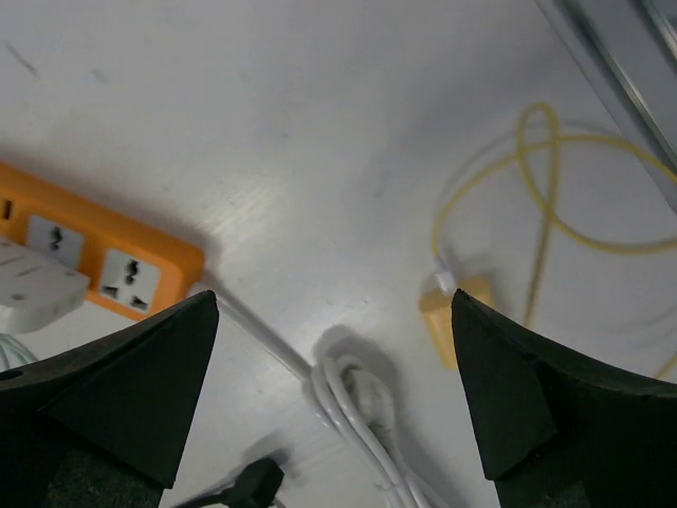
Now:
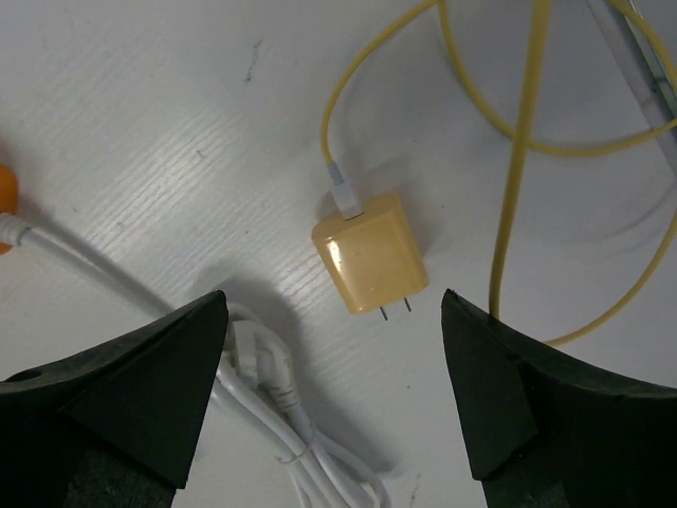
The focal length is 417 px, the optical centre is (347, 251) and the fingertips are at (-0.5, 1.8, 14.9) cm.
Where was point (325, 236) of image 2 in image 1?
[427, 306]
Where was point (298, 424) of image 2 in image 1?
[396, 458]
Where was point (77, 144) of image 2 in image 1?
[250, 235]
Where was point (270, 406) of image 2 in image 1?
[377, 438]
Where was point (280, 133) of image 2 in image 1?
[399, 233]
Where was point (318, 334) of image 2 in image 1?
[415, 385]
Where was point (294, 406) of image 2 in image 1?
[393, 442]
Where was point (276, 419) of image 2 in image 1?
[380, 449]
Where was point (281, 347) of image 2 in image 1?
[388, 393]
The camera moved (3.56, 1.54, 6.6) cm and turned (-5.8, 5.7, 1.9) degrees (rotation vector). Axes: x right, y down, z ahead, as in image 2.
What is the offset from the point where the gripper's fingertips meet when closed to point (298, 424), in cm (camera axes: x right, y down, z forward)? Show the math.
In image 1: (396, 458)
Lens distortion: small
Corrected for the turn = (396, 458) rotated by (5.8, -5.7, -1.9) degrees = (359, 406)
Parallax in x = 359 − 298 = 61 px
Pixels from centre = 359 − 347 = 12 px
Depth = (focal length × move right − pixels from centre × move ahead) / parallax = (417 × 3.56 − 12 × 6.6) / 61 = (1484.52 − 79.2) / 61 = 1405.32 / 61 = 23.0 cm
Right of the camera = (x − centre x) × depth / focal length = (298 − 347) × 23.0 / 417 = -2.7 cm
Down from the camera = (y − centre y) × depth / focal length = (424 − 251) × 23.0 / 417 = 9.5 cm
Offset = (right, down, depth) − fingertips = (-2.7, 9.5, 23.0) − (-0.5, 1.8, 14.9) = (-2.2, 7.7, 8.1) cm
Is that point where the fingertips would close? no
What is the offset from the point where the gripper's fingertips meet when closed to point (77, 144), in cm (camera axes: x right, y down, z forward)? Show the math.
In image 1: (250, 235)
Lens distortion: small
Corrected for the turn = (250, 235) rotated by (5.8, -5.7, -1.9) degrees = (203, 195)
Parallax in x = 203 − 77 = 126 px
Pixels from centre = 203 − 347 = -144 px
Depth = (focal length × move right − pixels from centre × move ahead) / parallax = (417 × 3.56 − (-144) × 6.6) / 126 = (1484.52 − (-950.4)) / 126 = 2434.92 / 126 = 19.3 cm
Right of the camera = (x − centre x) × depth / focal length = (77 − 347) × 19.3 / 417 = -12.5 cm
Down from the camera = (y − centre y) × depth / focal length = (144 − 251) × 19.3 / 417 = -5.0 cm
Offset = (right, down, depth) − fingertips = (-12.5, -5.0, 19.3) − (-0.5, 1.8, 14.9) = (-12.0, -6.8, 4.4) cm
Is that point where the fingertips would close? no
